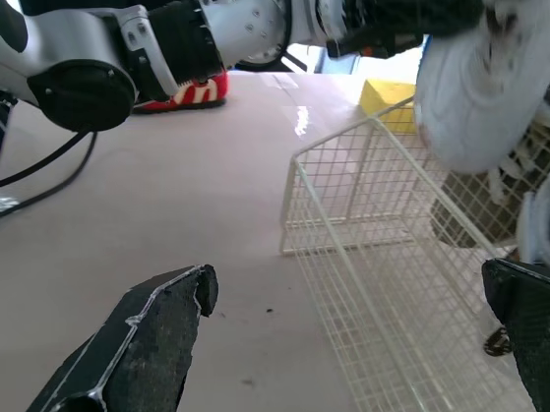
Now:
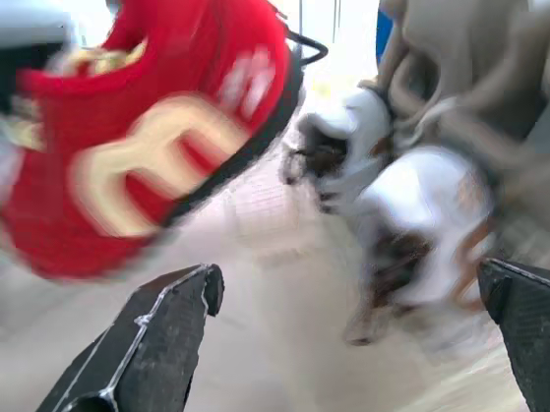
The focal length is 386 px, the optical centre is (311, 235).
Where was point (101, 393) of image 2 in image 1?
on the gripper
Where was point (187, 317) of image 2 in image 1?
on the gripper
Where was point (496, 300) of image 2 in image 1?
on the gripper
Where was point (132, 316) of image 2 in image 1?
on the gripper
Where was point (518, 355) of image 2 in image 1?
on the gripper
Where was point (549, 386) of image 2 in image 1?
on the gripper
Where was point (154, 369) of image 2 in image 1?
on the gripper
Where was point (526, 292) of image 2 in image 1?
on the gripper
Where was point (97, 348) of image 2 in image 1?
on the gripper
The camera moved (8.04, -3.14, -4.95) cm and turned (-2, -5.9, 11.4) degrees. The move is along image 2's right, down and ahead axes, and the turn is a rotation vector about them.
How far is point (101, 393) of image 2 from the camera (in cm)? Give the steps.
In image 1: it moves with the camera, so can't triangulate
Depth ≈ 5.6 cm
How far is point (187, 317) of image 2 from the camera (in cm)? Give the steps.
In image 1: it moves with the camera, so can't triangulate
Depth ≈ 8.6 cm
